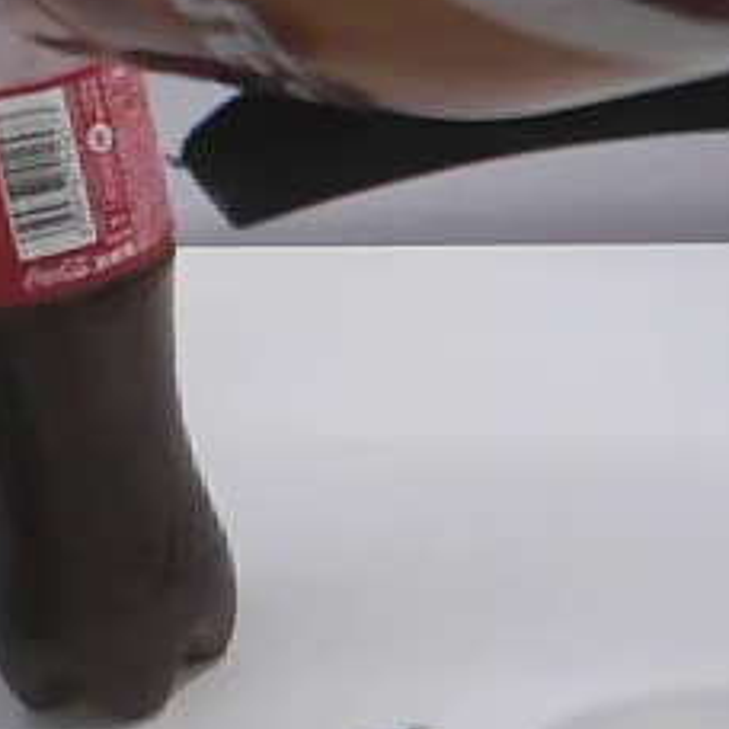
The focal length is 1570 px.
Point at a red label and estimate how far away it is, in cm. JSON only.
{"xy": [20, 196], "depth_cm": 30.9}
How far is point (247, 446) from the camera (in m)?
0.489
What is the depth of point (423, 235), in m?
0.648
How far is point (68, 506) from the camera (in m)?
0.350
